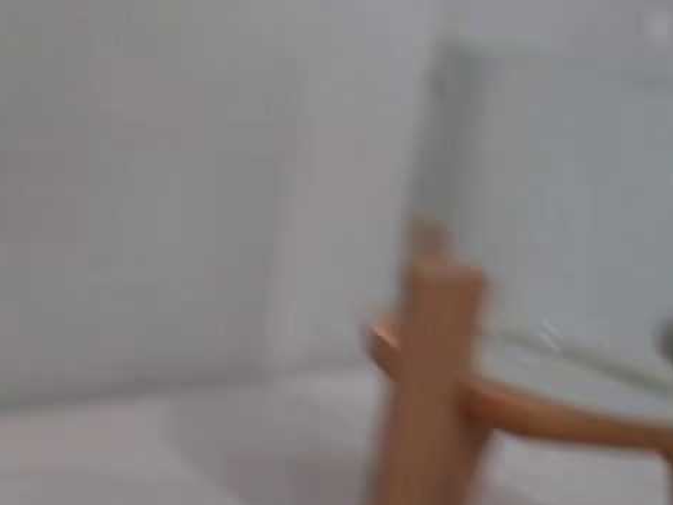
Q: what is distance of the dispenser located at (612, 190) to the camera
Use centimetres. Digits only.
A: 31.2
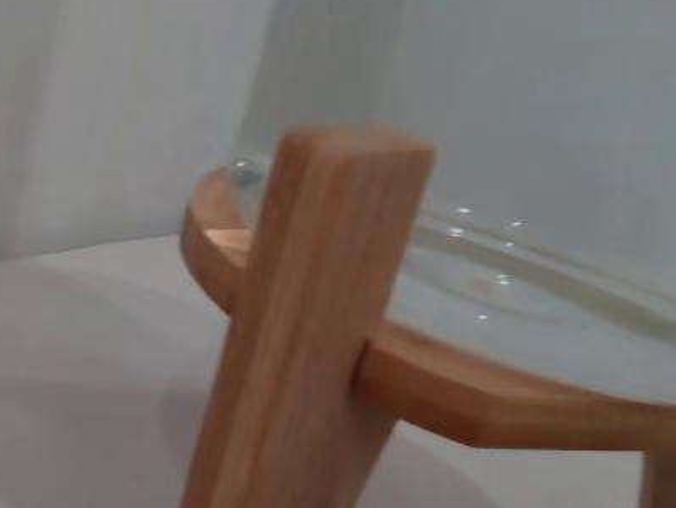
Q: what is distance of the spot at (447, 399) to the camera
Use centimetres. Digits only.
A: 19.3
